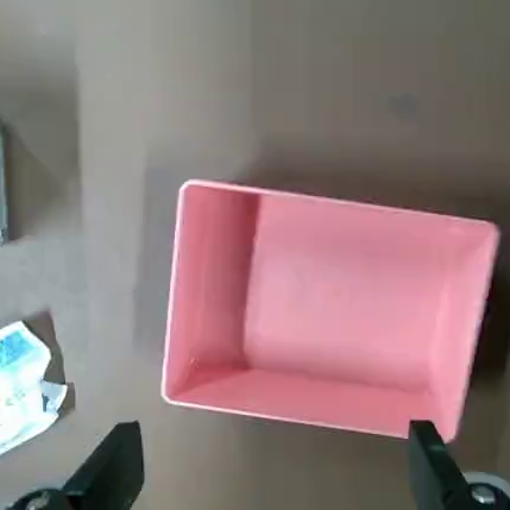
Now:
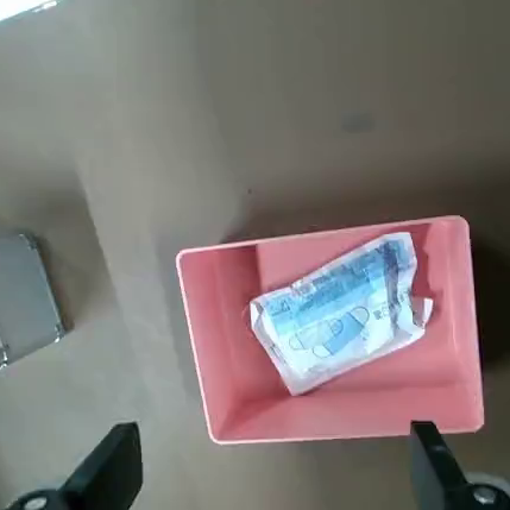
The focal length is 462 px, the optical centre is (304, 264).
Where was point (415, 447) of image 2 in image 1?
on the gripper
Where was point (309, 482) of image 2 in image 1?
[245, 462]
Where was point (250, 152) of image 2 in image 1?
[281, 100]
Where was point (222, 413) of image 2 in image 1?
[179, 371]
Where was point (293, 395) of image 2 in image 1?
[254, 369]
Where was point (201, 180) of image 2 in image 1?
[219, 113]
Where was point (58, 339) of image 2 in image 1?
out of view
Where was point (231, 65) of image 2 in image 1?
[287, 1]
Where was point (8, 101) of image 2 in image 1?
out of view
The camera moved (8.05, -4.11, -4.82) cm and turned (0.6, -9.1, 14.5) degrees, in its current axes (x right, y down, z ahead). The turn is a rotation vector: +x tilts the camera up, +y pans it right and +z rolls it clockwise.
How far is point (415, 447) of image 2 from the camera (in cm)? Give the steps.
Same point in image 1: it moves with the camera, so can't triangulate
Depth ≈ 13.2 cm
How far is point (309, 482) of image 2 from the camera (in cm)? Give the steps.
Same point in image 1: (245, 462)
Lens distortion: small
Without the rotation = (245, 462) rotated by (-0.6, 9.1, -14.5) degrees = (370, 467)
Shift in x = 370 - 309 = 61 px
Pixels from centre = 370 - 304 = 66 px
Depth = (focal length * move right - pixels from centre * move ahead) / shift = (462 * 8.05 - 66 * (-4.82)) / 61 = (3719.1 - (-318.12)) / 61 = 4037.22 / 61 = 66.2 cm
